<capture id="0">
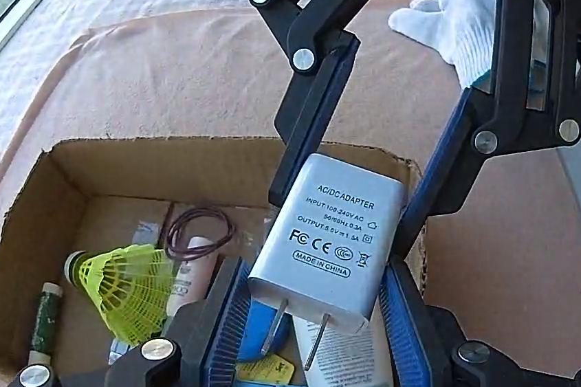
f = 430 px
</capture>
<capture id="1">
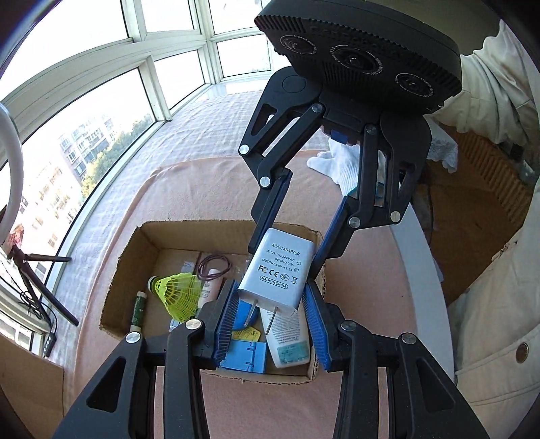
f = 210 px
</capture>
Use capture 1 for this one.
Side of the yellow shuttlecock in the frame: left.
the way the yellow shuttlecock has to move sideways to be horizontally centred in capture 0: right.
